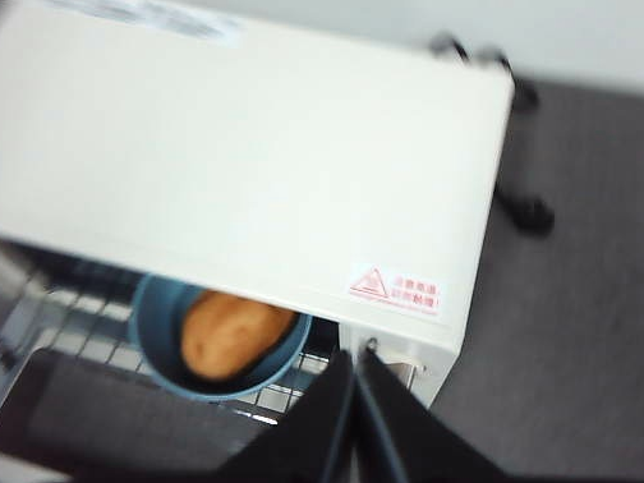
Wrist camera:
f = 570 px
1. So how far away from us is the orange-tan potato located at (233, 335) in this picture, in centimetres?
38.7 centimetres
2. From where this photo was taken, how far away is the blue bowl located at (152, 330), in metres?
0.396 metres
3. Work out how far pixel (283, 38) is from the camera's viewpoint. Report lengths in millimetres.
385 millimetres
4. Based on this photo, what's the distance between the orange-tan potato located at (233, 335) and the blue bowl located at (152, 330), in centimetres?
5.5 centimetres
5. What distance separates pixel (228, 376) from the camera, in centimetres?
39.2 centimetres
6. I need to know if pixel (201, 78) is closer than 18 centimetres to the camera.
no
